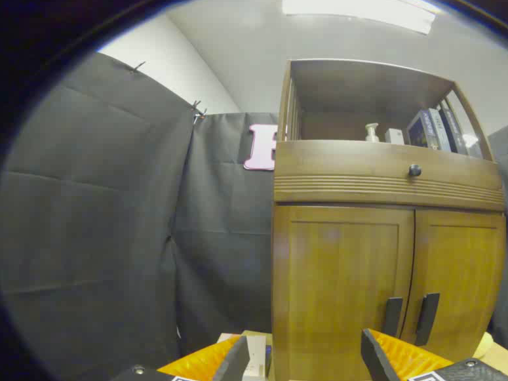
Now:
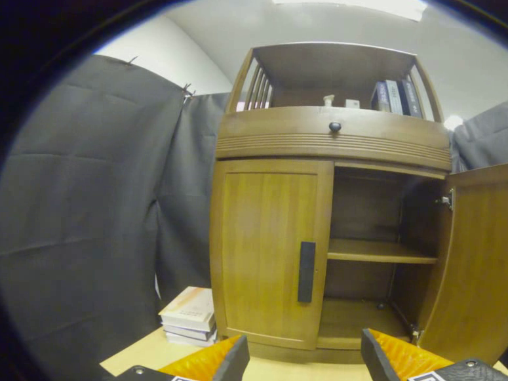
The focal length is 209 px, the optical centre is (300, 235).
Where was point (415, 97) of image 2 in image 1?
[457, 128]
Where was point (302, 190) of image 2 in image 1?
[383, 242]
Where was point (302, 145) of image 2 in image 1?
[382, 190]
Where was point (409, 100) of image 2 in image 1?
[453, 132]
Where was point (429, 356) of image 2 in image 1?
on the gripper
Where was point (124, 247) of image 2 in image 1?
[140, 290]
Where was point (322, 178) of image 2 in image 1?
[403, 229]
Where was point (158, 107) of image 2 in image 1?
[168, 125]
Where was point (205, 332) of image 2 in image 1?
out of view
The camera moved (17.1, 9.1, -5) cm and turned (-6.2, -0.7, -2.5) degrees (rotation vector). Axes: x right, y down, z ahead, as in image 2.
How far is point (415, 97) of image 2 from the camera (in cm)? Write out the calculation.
Same point in image 1: (457, 128)
Lens distortion: too large to triangulate
Depth by eye ≈ 46.5 cm
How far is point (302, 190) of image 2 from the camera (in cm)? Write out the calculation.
Same point in image 1: (383, 242)
Lens distortion: too large to triangulate
Depth by eye ≈ 45.1 cm
